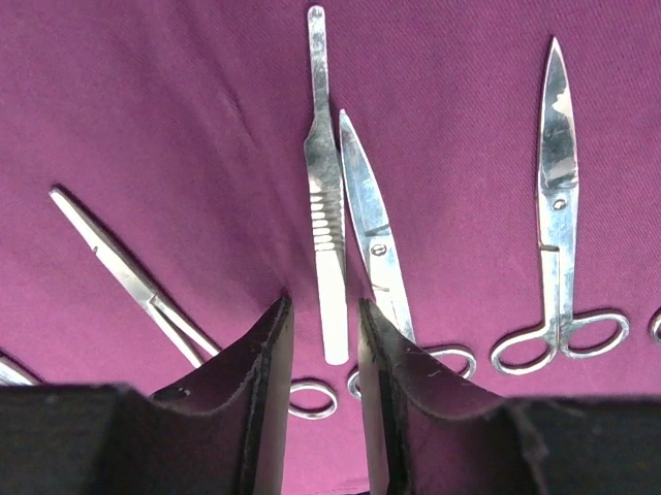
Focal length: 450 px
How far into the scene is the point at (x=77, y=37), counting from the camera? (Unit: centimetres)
roughly 9.0 centimetres
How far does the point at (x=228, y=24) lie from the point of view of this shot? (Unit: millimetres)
roughly 90 millimetres
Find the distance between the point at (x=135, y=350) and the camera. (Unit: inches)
roughly 6.3 inches
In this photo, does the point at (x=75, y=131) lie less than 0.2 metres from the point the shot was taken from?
yes
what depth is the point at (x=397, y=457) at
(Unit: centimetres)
roughly 7.6 centimetres
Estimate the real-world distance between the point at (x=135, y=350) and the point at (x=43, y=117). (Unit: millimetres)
roughly 90 millimetres
